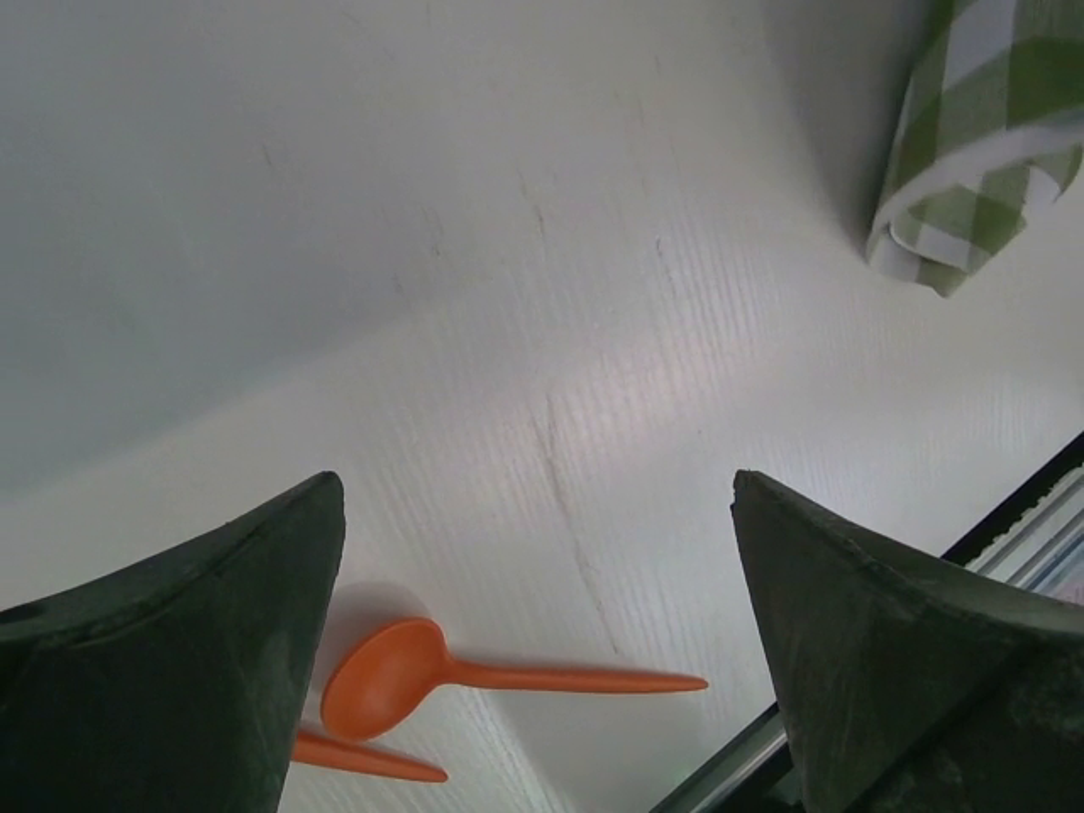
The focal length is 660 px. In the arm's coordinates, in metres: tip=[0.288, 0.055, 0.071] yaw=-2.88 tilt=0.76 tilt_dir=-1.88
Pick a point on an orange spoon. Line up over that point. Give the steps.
Orange spoon: pixel (314, 749)
Where the gripper would land: (447, 424)
Offset right in the image ≈ -0.050 m
Offset up in the image ≈ -0.094 m
Image right, in the arm's axes = (cos(yaw), sin(yaw)) = (cos(-2.88), sin(-2.88)) = (-0.966, -0.259)
Image up, in the arm's axes = (-sin(yaw), cos(yaw)) = (0.259, -0.966)
Move = offset right × image right + offset up × image up = -0.050 × (-0.966, -0.259) + (-0.094) × (0.259, -0.966) = (0.024, 0.104) m
New position = tip + move = (0.288, 0.055) + (0.024, 0.104) = (0.312, 0.159) m
Length of the move = √(0.024² + 0.104²) = 0.107 m
Lined up before the move (within 0.02 m)? 0.107 ≥ 0.02, so no
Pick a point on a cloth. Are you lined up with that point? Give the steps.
Cloth: pixel (988, 143)
Where the gripper would land: (447, 424)
Offset right in the image ≈ 0.171 m
Offset up in the image ≈ 0.085 m
Image right, in the arm's axes = (cos(yaw), sin(yaw)) = (cos(-2.88), sin(-2.88)) = (-0.966, -0.259)
Image up, in the arm's axes = (-sin(yaw), cos(yaw)) = (0.259, -0.966)
Move = offset right × image right + offset up × image up = 0.171 × (-0.966, -0.259) + 0.085 × (0.259, -0.966) = (-0.143, -0.126) m
New position = tip + move = (0.288, 0.055) + (-0.143, -0.126) = (0.145, -0.071) m
Length of the move = √((-0.143)² + (-0.126)²) = 0.191 m
Lined up (within 0.02 m)? 0.191 ≥ 0.02, so no
